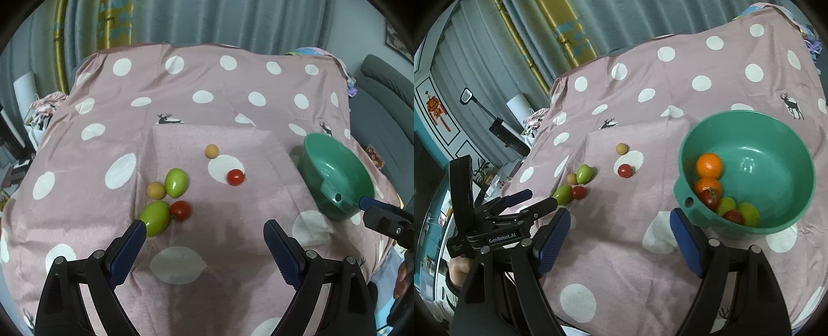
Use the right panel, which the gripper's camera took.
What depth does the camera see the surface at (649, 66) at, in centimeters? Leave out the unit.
50.4

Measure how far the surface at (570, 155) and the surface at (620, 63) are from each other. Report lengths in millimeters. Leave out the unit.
427

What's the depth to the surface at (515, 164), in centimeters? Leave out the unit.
173.9

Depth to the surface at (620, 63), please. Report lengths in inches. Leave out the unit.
21.0

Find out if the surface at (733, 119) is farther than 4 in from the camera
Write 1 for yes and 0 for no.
1

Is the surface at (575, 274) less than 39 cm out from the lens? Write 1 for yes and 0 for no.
1

